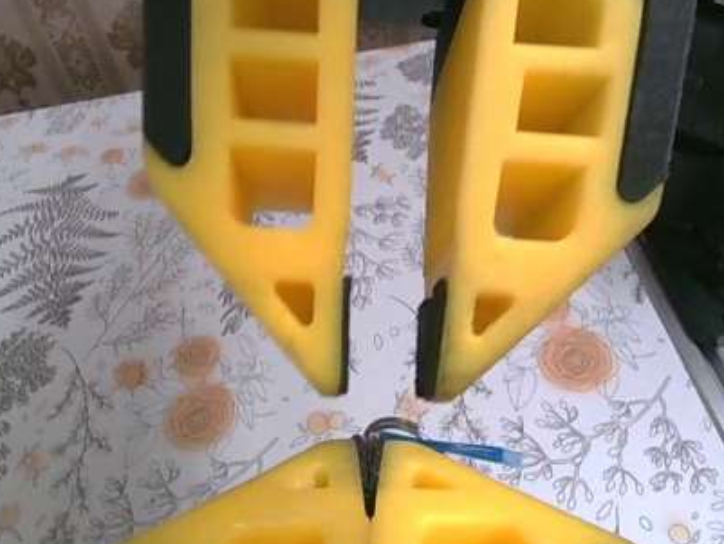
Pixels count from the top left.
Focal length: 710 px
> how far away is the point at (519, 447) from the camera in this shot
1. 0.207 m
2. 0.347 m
2.
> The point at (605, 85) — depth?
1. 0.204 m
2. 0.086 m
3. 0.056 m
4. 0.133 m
2.
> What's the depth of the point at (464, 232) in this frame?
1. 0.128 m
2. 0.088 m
2.
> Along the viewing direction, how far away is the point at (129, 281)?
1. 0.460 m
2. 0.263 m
1.
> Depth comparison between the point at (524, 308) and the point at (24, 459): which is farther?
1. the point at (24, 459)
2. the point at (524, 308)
1.
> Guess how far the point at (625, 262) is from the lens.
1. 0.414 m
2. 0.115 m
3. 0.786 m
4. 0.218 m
1.
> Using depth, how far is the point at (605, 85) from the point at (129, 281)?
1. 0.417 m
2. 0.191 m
1.
